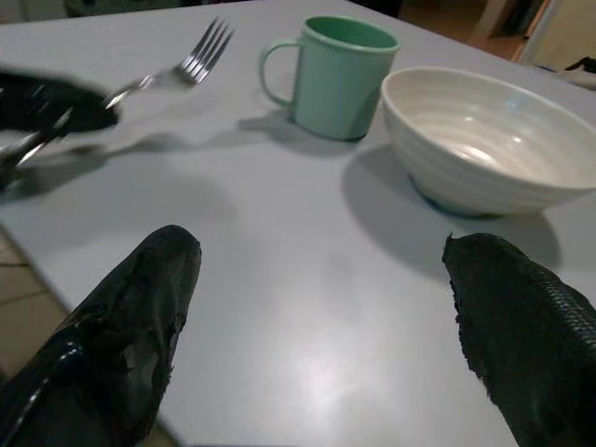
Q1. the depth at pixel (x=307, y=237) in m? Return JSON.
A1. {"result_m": 0.247}

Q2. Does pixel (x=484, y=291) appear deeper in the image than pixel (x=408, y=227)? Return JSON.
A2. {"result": false}

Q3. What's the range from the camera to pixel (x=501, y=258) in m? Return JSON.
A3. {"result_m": 0.078}

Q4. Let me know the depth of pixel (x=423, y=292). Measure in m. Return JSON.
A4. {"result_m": 0.225}

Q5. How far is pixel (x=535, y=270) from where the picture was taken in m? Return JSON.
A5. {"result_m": 0.071}

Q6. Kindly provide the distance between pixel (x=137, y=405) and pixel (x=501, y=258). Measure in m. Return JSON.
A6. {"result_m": 0.076}

